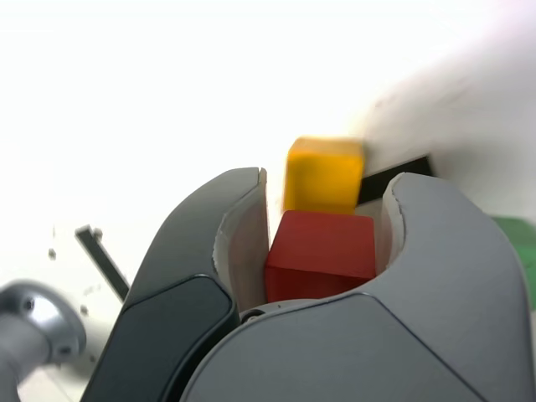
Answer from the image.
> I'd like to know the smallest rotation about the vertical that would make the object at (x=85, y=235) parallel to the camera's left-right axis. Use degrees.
63
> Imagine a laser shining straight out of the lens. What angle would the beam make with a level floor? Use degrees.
64
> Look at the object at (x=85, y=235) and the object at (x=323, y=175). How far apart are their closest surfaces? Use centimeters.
19
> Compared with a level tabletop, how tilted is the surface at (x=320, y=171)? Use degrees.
3
